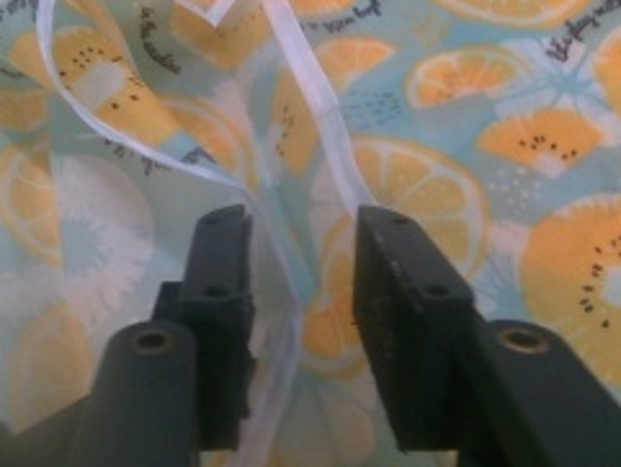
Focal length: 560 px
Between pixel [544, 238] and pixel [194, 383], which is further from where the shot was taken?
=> Pixel [544, 238].
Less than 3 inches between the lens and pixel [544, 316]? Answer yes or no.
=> No.
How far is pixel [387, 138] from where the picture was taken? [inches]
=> 6.0 inches.
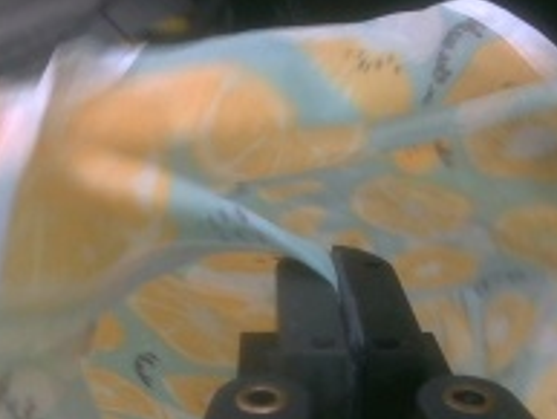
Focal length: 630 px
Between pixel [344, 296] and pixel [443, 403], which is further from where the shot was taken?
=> Pixel [344, 296].
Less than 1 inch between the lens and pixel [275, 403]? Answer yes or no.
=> No.
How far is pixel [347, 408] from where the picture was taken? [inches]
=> 3.1 inches.
